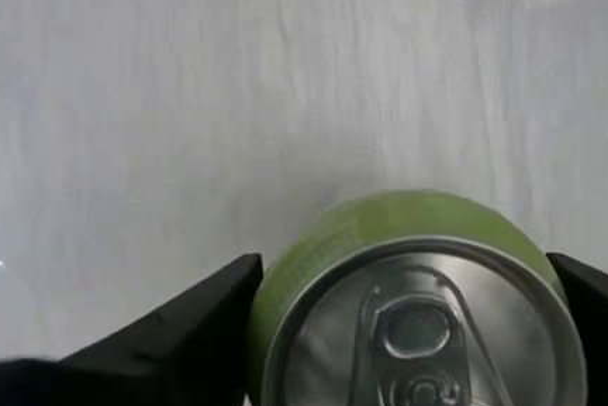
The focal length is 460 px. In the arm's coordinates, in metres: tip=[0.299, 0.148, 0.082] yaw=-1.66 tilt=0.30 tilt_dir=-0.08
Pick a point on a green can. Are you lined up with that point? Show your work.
Green can: at (411, 322)
Going straight down, the gripper lands at: (411, 284)
Gap right in the picture: about -0.003 m
Gap up in the picture: about 0.001 m
Picture right, in the arm's axes = (cos(yaw), sin(yaw)) = (cos(-1.66), sin(-1.66)) = (-0.089, -0.996)
Picture up, in the arm's axes = (-sin(yaw), cos(yaw)) = (0.996, -0.089)
Move = gap right * picture right + gap up * picture up = -0.003 * (-0.089, -0.996) + 0.001 * (0.996, -0.089) = (0.001, 0.003) m
Target = tip + move = (0.299, 0.148) + (0.001, 0.003) = (0.300, 0.151) m
Distance to move = sqrt(0.001^2 + 0.003^2) = 0.003 m
Lined up (within 0.02 m)? 0.003 < 0.02, so yes
